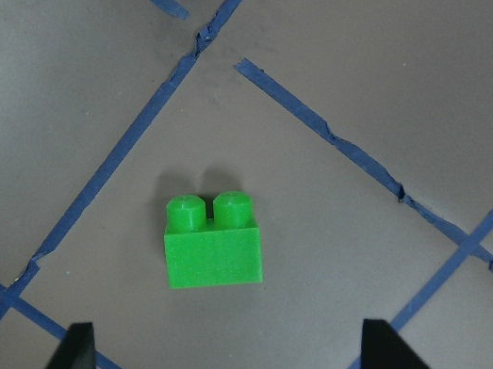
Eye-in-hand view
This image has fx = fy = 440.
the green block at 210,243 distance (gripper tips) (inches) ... 4.0
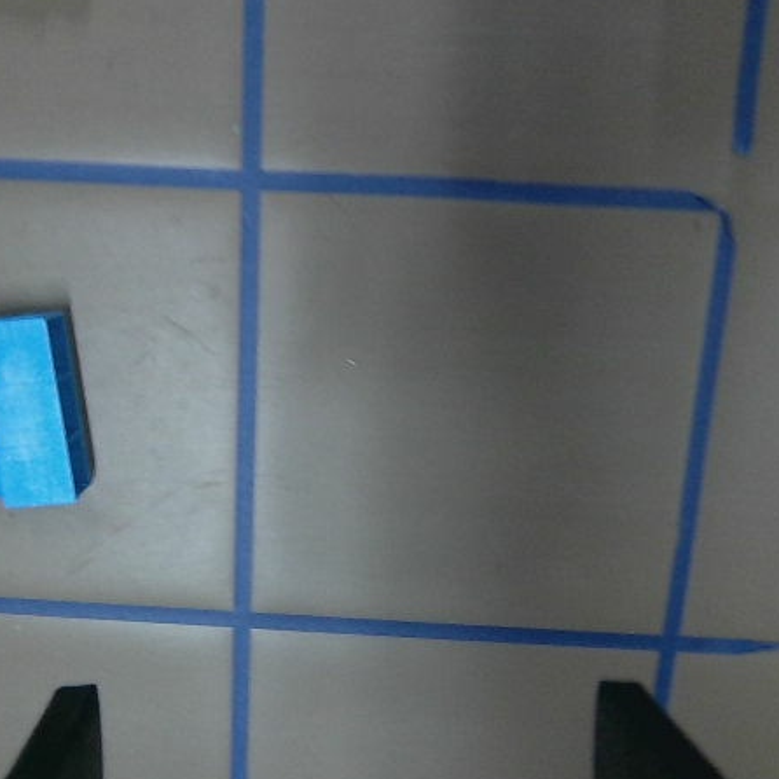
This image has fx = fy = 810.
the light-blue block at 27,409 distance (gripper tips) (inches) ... 11.4
